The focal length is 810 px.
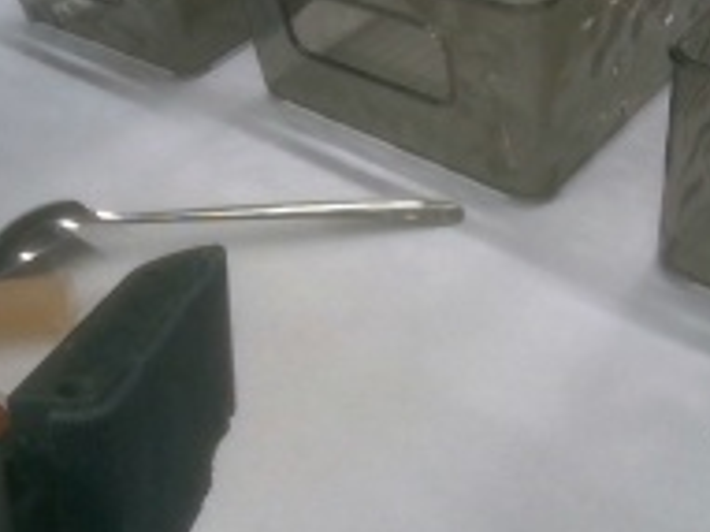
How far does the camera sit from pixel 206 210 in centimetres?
30.7

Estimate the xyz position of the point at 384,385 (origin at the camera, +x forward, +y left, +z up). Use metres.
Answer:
(0.239, -0.009, -0.035)

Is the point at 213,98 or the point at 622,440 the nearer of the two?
the point at 622,440

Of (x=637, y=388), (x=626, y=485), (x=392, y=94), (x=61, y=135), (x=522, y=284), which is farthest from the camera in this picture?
(x=61, y=135)

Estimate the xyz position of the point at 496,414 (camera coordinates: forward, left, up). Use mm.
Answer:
(225, -40, -41)

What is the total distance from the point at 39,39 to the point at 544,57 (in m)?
0.308

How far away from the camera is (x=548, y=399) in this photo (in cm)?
22.6

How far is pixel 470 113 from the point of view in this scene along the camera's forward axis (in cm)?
27.4

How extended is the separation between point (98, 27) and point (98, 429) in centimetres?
38.6

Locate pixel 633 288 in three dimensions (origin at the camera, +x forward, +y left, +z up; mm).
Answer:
(249, -88, -7)

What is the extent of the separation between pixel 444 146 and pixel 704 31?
0.106m

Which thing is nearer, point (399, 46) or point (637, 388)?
point (637, 388)

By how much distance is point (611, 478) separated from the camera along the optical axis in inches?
8.07

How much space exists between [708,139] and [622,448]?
3.35 inches

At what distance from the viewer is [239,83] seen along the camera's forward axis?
376 millimetres

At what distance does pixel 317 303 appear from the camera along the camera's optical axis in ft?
0.880

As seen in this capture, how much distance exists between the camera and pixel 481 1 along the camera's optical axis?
0.238 m

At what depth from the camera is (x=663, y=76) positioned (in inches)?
12.21

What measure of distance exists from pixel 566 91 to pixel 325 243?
9.8 cm

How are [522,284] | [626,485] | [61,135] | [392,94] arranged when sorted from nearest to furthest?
1. [626,485]
2. [522,284]
3. [392,94]
4. [61,135]

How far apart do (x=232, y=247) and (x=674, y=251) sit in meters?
0.152

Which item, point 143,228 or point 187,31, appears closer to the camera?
point 143,228

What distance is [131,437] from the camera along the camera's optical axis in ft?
0.233
